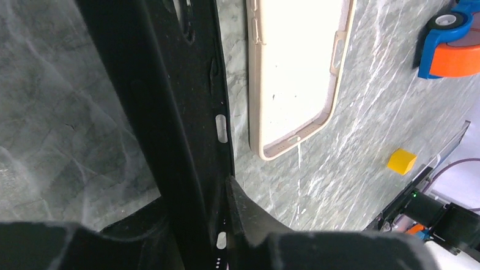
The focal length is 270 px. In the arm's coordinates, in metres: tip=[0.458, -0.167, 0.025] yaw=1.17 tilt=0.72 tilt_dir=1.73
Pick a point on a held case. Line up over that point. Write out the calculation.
Held case: at (170, 122)
Where the gripper would land: (197, 169)
Offset right in the picture: about -0.043 m
Offset up in the picture: about 0.065 m
Picture right, in the arm's axes = (cos(yaw), sin(yaw)) = (cos(1.17), sin(1.17)) = (0.390, 0.921)
Picture up, in the arm's axes = (-sin(yaw), cos(yaw)) = (-0.921, 0.390)
Move = offset right * picture right + offset up * picture up = -0.043 * (0.390, 0.921) + 0.065 * (-0.921, 0.390) = (-0.077, -0.014) m
Goal = tip + move = (0.458, -0.167) + (-0.077, -0.014) = (0.381, -0.181) m
Length of the move = sqrt((-0.077)^2 + (-0.014)^2) = 0.078 m
Lined up before moving (within 0.02 m)? 0.078 >= 0.02, so no
